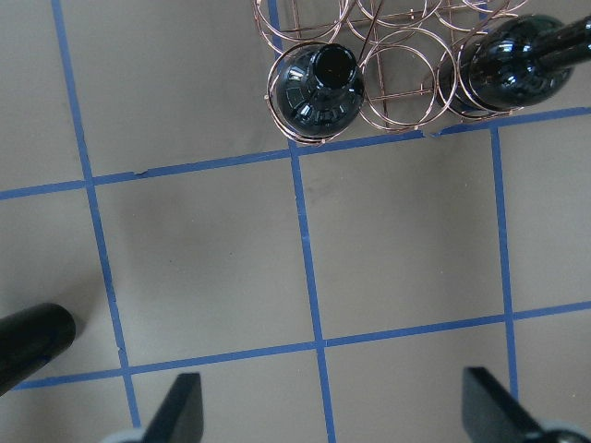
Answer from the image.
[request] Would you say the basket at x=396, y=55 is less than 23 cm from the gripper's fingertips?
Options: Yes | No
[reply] No
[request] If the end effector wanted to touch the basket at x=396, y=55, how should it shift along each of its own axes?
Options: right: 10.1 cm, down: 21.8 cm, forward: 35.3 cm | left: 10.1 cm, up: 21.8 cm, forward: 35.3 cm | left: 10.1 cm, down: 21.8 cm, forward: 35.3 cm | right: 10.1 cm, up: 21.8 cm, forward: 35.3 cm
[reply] right: 10.1 cm, up: 21.8 cm, forward: 35.3 cm
